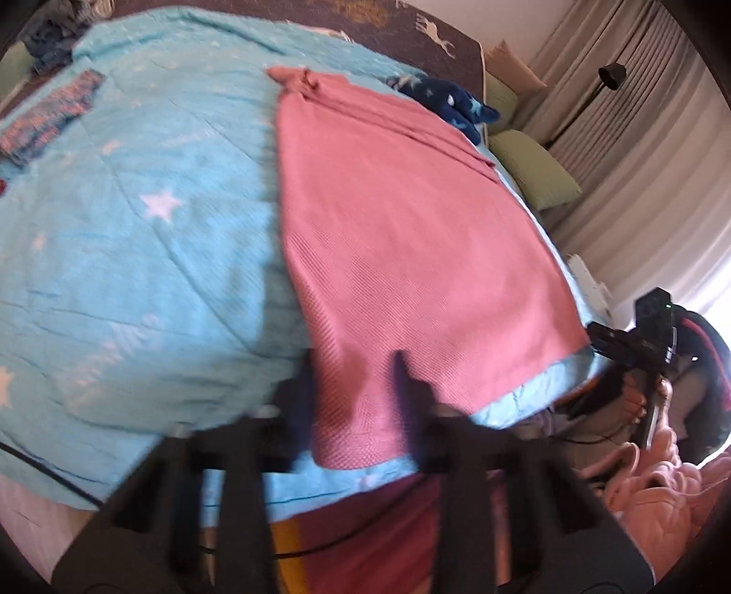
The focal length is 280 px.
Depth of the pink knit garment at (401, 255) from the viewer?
17.6 centimetres
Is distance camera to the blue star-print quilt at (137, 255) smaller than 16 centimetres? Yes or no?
yes
